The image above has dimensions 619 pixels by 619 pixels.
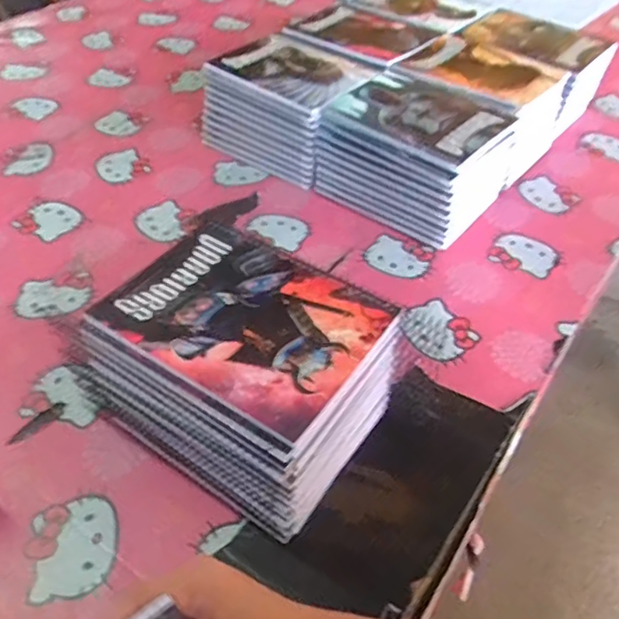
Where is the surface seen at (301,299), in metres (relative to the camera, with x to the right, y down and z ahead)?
(-0.006, -0.008, 0.466)

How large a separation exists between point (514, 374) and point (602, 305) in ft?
5.392

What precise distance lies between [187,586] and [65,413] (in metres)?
0.303

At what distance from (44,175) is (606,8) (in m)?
1.181

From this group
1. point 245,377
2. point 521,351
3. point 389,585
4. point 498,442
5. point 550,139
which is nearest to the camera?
point 245,377

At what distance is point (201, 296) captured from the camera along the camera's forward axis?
1.548ft

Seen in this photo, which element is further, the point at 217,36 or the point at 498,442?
the point at 217,36

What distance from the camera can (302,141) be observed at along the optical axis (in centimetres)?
79.3

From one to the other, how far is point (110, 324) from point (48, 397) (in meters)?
0.182

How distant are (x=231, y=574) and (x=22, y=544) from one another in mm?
238

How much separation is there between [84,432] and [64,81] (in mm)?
782

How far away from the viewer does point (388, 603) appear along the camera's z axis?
45.7cm

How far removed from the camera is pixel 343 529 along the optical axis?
0.499m

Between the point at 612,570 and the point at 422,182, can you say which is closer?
the point at 422,182

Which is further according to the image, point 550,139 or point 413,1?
point 413,1

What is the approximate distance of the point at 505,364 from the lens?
62.9 cm

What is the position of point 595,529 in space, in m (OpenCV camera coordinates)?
(0.721, 0.556, 1.506)

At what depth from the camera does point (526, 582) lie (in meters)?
1.364

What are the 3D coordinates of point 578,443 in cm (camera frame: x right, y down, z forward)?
(75.7, 37.7, 168.1)

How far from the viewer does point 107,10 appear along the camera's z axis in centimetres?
132.5

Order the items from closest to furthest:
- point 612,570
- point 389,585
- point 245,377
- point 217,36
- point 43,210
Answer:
point 245,377
point 389,585
point 43,210
point 217,36
point 612,570

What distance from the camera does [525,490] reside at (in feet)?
5.047

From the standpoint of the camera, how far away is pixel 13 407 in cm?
57.2
